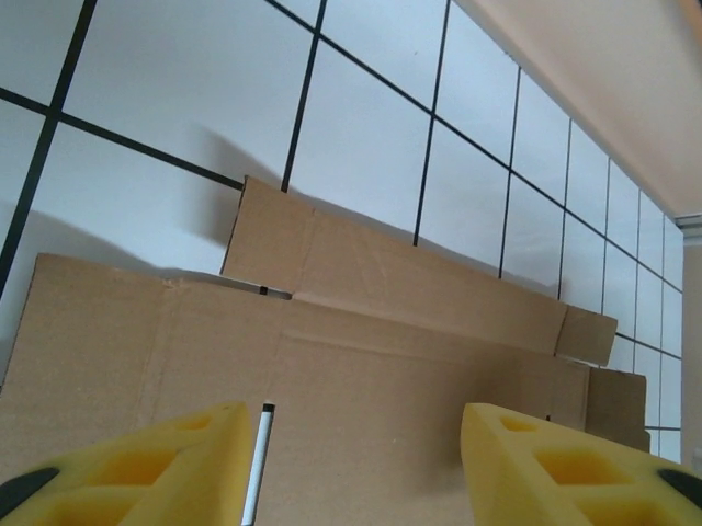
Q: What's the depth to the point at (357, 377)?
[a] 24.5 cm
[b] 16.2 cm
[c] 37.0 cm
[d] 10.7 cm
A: a
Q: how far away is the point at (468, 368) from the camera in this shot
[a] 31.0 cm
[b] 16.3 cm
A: a
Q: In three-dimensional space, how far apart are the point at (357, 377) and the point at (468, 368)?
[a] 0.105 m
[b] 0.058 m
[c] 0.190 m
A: a
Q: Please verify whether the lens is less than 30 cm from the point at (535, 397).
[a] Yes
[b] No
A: b
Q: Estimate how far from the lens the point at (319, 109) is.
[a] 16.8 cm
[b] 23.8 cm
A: b
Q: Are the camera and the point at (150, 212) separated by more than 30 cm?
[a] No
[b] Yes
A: a
